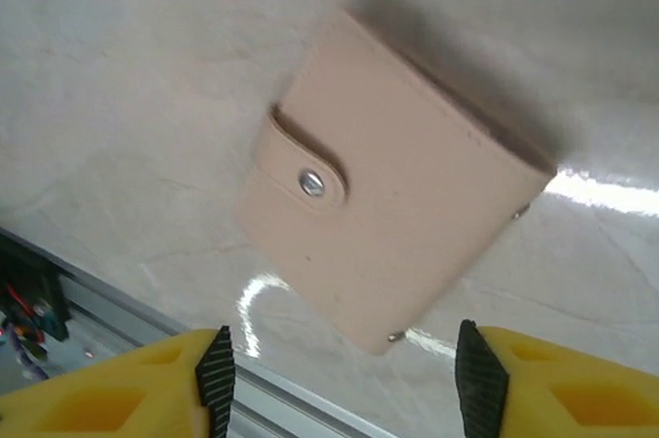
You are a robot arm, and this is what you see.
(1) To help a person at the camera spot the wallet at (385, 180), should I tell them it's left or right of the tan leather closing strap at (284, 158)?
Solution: Right.
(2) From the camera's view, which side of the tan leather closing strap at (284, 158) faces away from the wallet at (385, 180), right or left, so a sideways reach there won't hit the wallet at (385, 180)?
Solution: Left.
